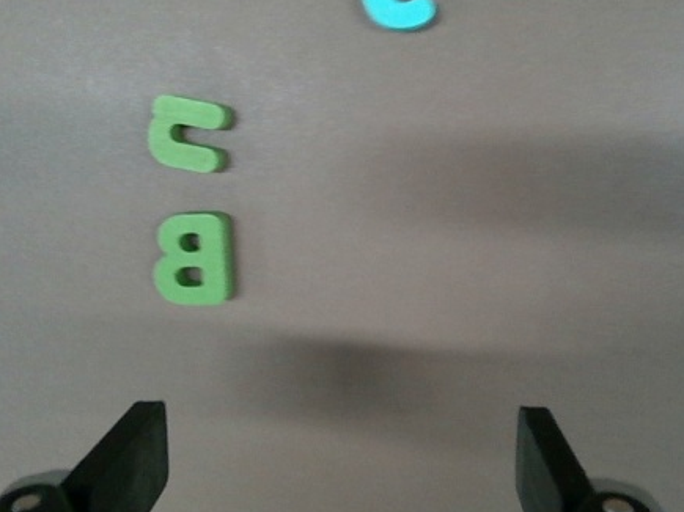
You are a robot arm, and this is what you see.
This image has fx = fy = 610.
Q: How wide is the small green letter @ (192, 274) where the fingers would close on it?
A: 2.4 centimeters or so.
